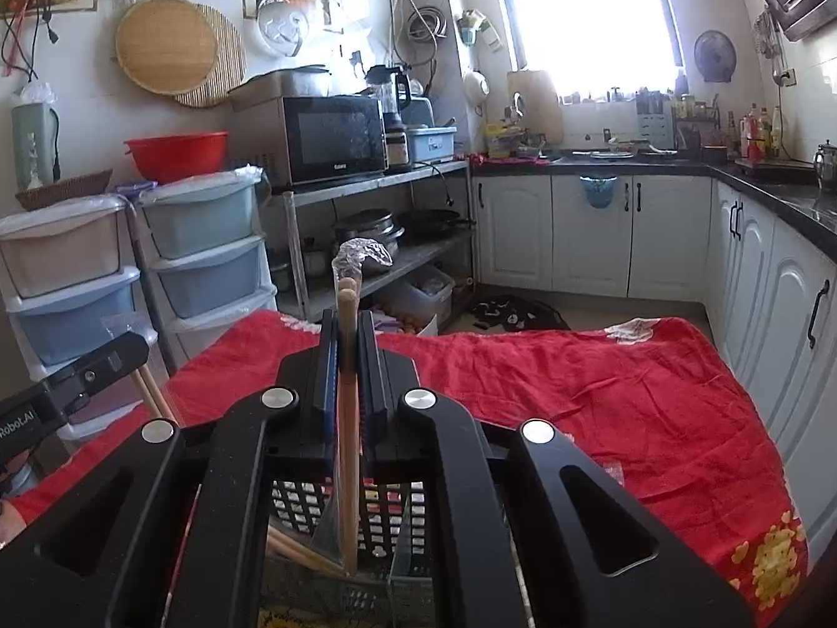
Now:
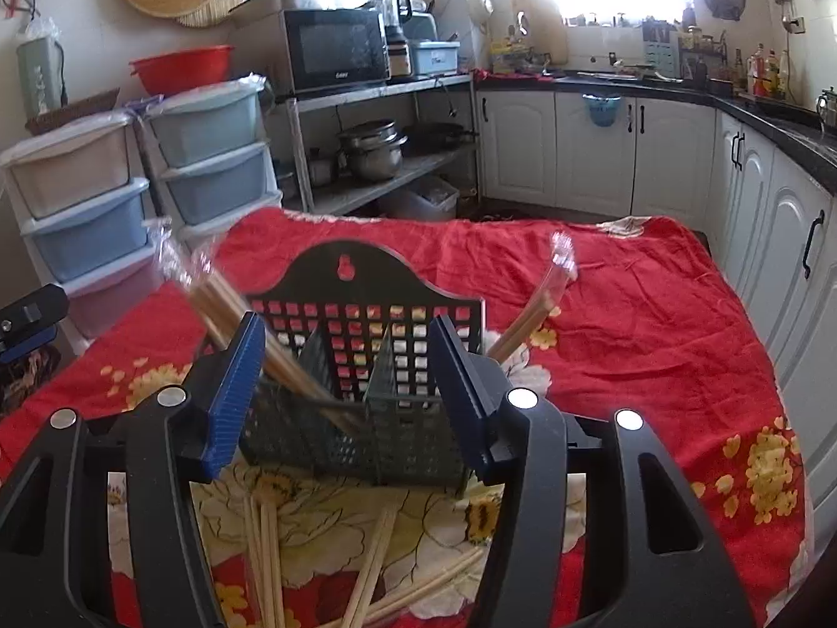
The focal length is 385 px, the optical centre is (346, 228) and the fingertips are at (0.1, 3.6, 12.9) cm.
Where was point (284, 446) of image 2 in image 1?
[295, 597]
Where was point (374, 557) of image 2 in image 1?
out of view
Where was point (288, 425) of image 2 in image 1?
[301, 585]
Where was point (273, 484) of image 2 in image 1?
[284, 627]
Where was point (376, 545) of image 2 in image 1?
out of view
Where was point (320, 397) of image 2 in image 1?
[337, 573]
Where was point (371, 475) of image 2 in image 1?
[385, 622]
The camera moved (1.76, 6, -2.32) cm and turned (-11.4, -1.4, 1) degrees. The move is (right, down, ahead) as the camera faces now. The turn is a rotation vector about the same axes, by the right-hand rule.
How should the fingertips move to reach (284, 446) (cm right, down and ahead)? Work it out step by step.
Match in image 1: (295, 597)
Lens distortion: too large to triangulate
Depth: about 23.6 cm
Right of the camera: about -4.3 cm
Down from the camera: about 15.2 cm
From the fingertips = (right, down, depth) - fingertips = (-4.3, 15.2, 23.6) - (0.1, 3.6, 12.9) = (-4.4, 11.6, 10.7) cm
Between the fingers? no
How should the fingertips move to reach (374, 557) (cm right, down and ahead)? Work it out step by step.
Match in image 1: out of view, so can't triangulate
Depth: about 17.1 cm
Right of the camera: about 1.7 cm
Down from the camera: about 20.2 cm
From the fingertips = (right, down, depth) - fingertips = (1.7, 20.2, 17.1) - (0.1, 3.6, 12.9) = (1.6, 16.6, 4.2) cm
Between the fingers? no
